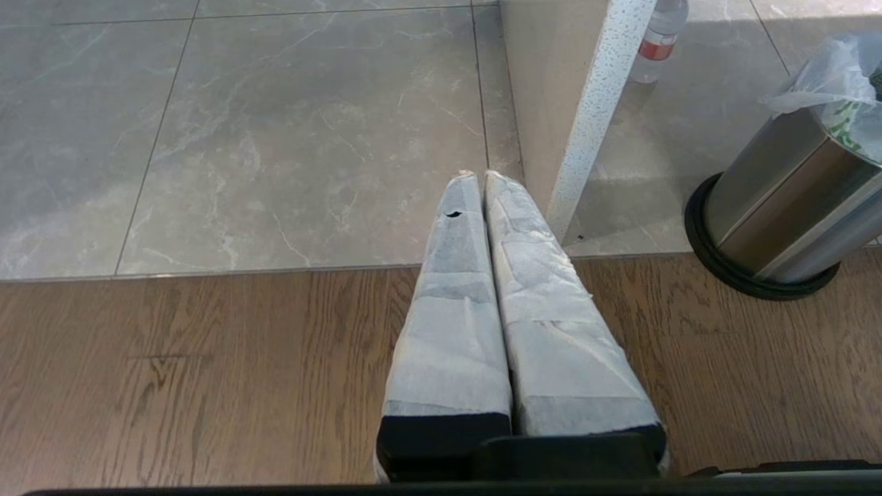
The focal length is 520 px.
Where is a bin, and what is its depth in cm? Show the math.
Position in the image: (803, 202)
Opposite edges: (745, 148), (844, 254)
Apparent size = √((844 - 745)² + (254 - 148)²) = 145 px
Real size ≈ 18.9 cm
Distance from the camera = focal length · real size / apparent size = 520 · 18.9 / 145 = 67.8 cm
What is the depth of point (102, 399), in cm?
76.1
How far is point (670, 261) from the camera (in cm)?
84.7
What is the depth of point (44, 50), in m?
1.150
